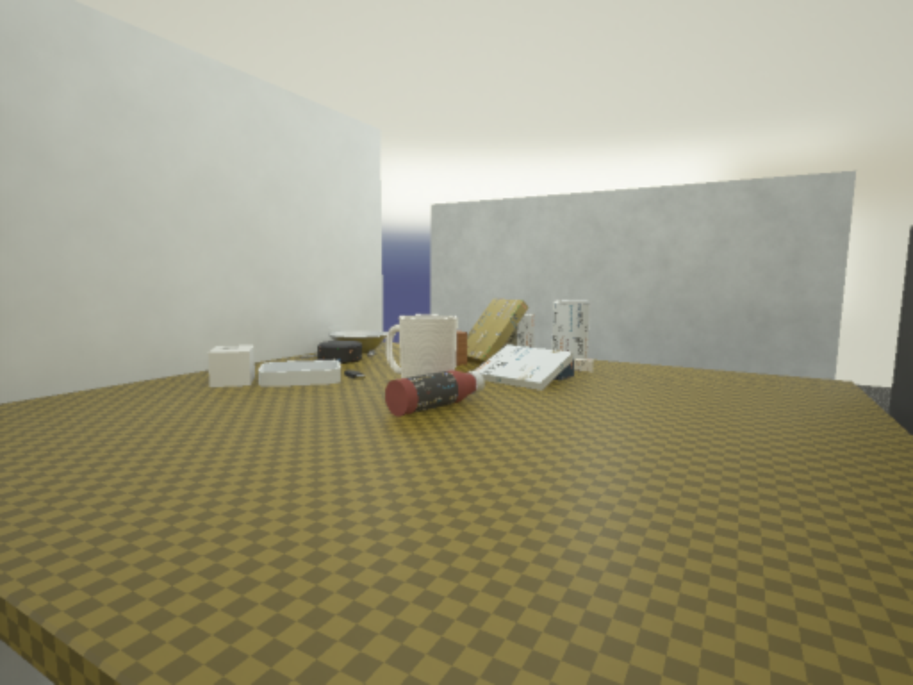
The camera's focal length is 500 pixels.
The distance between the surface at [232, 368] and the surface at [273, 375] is 6.1 centimetres.
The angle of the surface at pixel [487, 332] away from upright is 42°.
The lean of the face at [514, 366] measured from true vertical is 70°.
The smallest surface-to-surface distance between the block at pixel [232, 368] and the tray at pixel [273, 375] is 1.1 centimetres.
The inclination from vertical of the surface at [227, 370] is 0°.
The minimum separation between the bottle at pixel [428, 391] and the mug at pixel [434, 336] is 0.7 centimetres.
